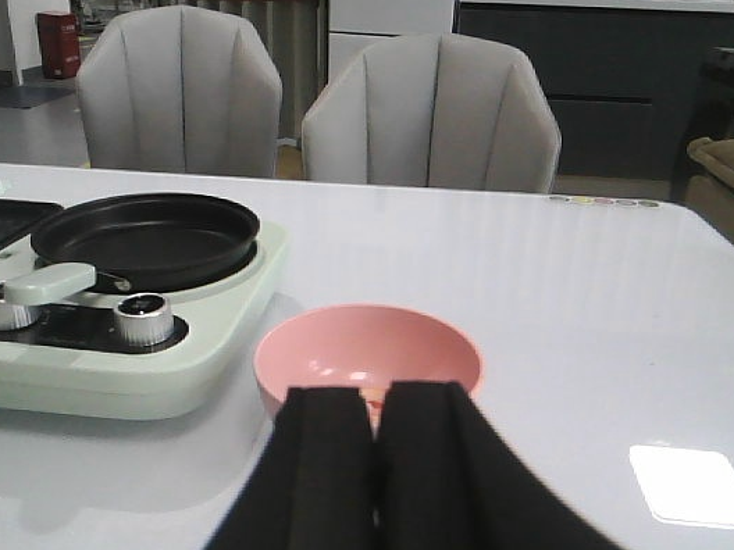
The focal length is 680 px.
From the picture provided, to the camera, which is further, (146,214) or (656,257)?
(656,257)

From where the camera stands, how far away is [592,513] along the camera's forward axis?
1.234 ft

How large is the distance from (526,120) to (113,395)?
1.006m

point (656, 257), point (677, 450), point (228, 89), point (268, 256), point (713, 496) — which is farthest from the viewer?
point (228, 89)

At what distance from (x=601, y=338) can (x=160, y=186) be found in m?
0.576

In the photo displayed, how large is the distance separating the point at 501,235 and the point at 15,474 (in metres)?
0.530

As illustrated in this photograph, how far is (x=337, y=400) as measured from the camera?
10.4cm

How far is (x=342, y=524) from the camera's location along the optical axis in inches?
3.06

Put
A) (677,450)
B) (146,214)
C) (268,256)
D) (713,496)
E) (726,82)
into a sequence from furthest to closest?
(726,82) > (146,214) > (268,256) > (677,450) > (713,496)

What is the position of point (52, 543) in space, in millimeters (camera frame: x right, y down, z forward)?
(-154, 131, 341)

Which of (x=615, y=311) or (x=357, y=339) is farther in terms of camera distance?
(x=615, y=311)

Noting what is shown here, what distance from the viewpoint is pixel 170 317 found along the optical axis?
404 mm

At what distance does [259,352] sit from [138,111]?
1485 mm

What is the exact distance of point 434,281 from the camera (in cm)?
63.8

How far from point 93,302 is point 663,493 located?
35.9 centimetres

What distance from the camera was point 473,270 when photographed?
666mm

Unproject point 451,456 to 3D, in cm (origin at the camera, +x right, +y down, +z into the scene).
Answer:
(1.1, 2.4, 9.1)

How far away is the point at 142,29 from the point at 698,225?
1.413 m

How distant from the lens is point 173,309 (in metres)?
0.437

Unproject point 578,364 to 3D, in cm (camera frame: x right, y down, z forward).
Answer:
(15.7, 6.6, 51.4)

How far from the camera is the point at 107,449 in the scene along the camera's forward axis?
0.403 meters

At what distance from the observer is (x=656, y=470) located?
0.411 meters

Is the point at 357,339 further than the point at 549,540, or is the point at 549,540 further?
the point at 357,339
